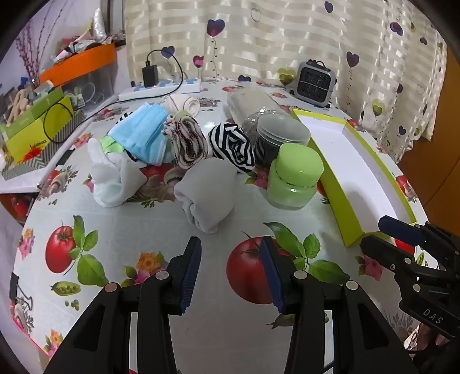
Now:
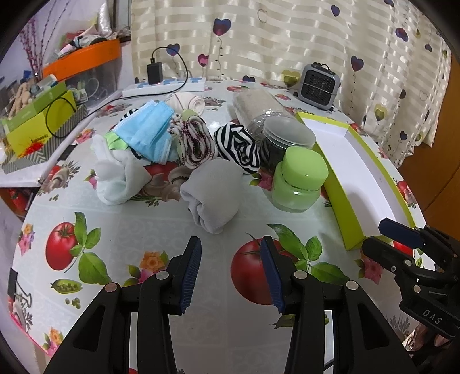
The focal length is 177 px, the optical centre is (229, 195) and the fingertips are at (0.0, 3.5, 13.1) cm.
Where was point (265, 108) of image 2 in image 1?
[259, 106]
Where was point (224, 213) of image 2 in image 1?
[218, 212]
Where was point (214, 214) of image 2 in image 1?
[207, 213]
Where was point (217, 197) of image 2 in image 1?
[210, 196]
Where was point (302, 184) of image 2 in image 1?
[297, 181]
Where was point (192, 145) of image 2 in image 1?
[184, 145]
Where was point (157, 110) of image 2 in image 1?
[152, 112]
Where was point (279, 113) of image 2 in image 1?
[273, 110]
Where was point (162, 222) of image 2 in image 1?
[158, 223]
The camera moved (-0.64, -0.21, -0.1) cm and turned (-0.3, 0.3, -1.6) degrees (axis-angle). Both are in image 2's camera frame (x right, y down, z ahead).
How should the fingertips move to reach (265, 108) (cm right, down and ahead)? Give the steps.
In image 1: (259, 106)
Lens distortion: too large to triangulate
Depth by eye ≈ 23.4 cm
Right of the camera ≈ 5.3 cm
Down from the camera ≈ -12.7 cm
From the fingertips = (right, down, depth) − fingertips = (5.3, -12.7, 23.4) − (0.0, 3.5, 13.1) = (5.3, -16.2, 10.3) cm
Between the fingers? no
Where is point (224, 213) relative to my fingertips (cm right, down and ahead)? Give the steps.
In image 1: (218, 212)
Lens distortion: small
Corrected for the turn = (218, 212) rotated by (0.3, -0.3, 1.6) degrees = (217, 211)
Disparity in x = 217 − 224 = -7 px, too small to triangulate
Depth by eye ≈ 14.0 cm
Right of the camera = (x − centre x) × depth / focal length = (224 − 229) × 14.0 / 177 = -0.4 cm
Down from the camera = (y − centre y) × depth / focal length = (213 − 195) × 14.0 / 177 = 1.4 cm
From the fingertips = (right, down, depth) − fingertips = (-0.4, 1.4, 14.0) − (0.0, 3.5, 13.1) = (-0.4, -2.1, 0.9) cm
Between the fingers? maybe
